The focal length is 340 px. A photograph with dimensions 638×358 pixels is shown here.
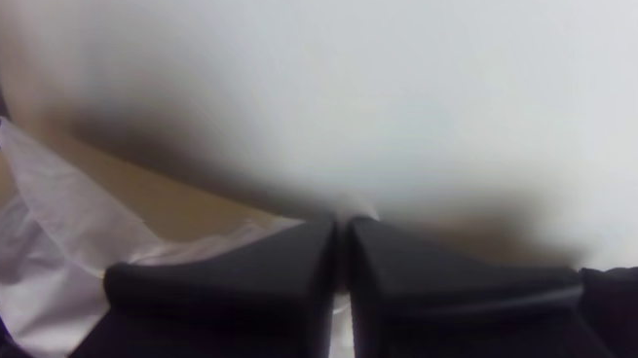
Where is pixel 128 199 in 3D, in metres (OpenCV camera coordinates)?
(-0.271, 0.038, 0.420)

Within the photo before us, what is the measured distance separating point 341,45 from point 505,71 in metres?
0.195

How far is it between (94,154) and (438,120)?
0.552m

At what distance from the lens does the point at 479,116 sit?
36.8cm

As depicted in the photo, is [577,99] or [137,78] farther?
[137,78]

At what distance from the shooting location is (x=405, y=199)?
19.20 inches

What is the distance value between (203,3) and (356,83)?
0.782 ft

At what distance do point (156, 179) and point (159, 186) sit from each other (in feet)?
0.055

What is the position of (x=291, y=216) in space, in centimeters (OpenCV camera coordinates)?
(-4.9, 6.7, 59.3)

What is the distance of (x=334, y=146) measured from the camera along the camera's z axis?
1.532 ft

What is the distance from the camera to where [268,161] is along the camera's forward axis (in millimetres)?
527

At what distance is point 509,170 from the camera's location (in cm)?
40.0

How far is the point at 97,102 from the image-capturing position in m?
0.609

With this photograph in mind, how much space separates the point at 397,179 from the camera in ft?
1.537

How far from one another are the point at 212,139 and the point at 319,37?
0.872 feet

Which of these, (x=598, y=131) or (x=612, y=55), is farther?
(x=598, y=131)

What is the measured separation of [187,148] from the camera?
57.9 cm

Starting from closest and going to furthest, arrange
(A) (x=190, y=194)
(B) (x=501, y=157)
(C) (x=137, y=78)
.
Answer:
(B) (x=501, y=157) < (A) (x=190, y=194) < (C) (x=137, y=78)

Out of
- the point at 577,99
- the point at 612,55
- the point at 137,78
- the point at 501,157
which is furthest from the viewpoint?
the point at 137,78

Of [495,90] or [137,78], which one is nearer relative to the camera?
[495,90]

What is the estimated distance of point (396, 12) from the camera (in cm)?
32.3

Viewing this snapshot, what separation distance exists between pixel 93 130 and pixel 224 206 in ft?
1.720

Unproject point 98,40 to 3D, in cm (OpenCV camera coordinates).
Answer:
(-42.9, -24.4, 49.7)
